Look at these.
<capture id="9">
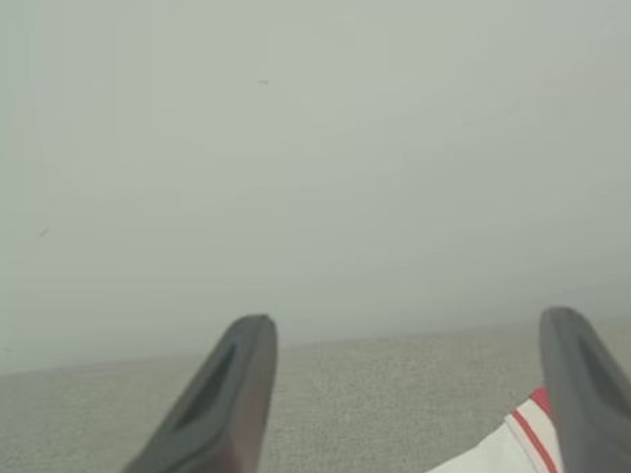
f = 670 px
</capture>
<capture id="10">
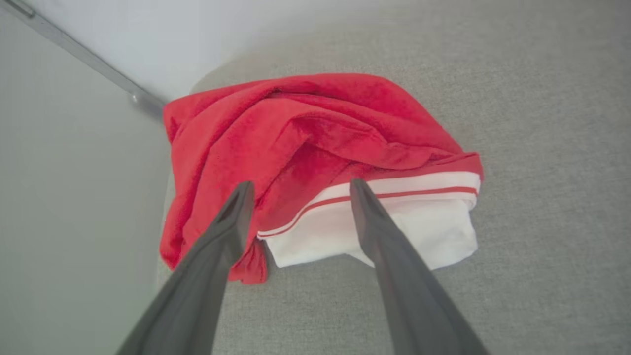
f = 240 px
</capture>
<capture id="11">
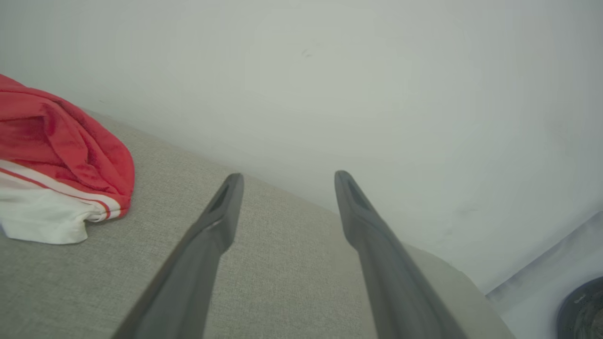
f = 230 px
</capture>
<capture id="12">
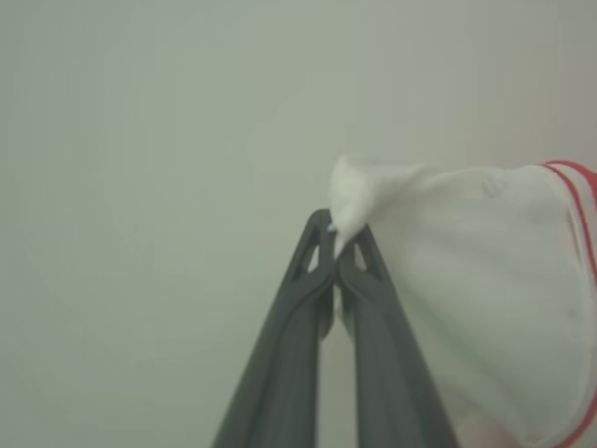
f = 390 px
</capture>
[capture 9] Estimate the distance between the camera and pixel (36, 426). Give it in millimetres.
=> 411 mm
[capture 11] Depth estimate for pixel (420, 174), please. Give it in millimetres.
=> 691 mm
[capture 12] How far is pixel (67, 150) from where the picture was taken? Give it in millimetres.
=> 255 mm
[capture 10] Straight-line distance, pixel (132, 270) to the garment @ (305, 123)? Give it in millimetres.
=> 485 mm
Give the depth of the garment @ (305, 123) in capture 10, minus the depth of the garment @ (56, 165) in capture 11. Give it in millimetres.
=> -82 mm
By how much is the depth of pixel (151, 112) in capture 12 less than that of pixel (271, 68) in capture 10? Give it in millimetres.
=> 46 mm
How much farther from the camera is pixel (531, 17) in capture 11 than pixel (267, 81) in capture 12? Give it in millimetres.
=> 259 mm
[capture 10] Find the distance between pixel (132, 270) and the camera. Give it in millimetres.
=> 435 mm
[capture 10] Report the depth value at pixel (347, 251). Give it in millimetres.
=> 175 mm
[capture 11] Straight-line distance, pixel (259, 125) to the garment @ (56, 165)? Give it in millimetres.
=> 395 mm
